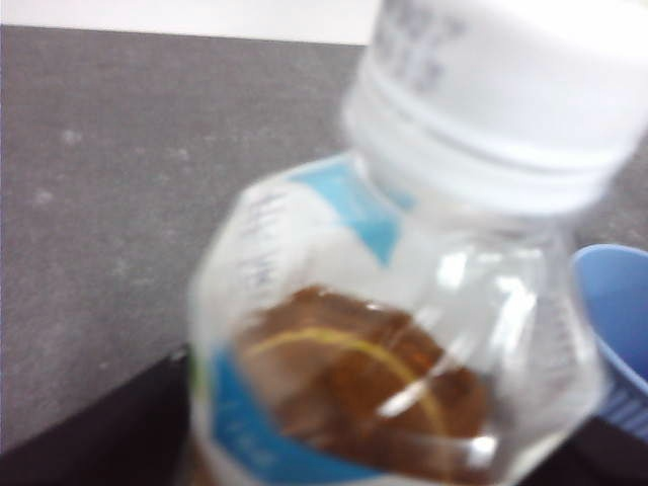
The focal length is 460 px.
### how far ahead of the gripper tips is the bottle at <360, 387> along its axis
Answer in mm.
Roughly 11 mm.

